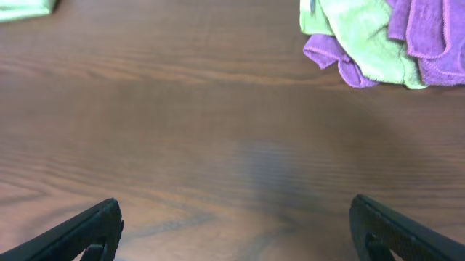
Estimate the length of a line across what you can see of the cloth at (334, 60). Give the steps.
Physical size ≈ 9.9 cm
Endpoints: (310, 36), (361, 87)
Size in pixels = √((361 − 310)² + (87 − 36)²) = 72 px
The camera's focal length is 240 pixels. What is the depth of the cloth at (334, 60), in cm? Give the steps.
Depth = focal length × physical size / size in pixels = 240 × 9.9 / 72 = 33.0 cm
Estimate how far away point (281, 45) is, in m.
0.363
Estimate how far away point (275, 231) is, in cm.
22.9
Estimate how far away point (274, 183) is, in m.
0.254
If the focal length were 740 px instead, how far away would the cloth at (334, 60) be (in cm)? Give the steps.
Depth = focal length × physical size / size in pixels = 740 × 9.9 / 72 = 101.8 cm
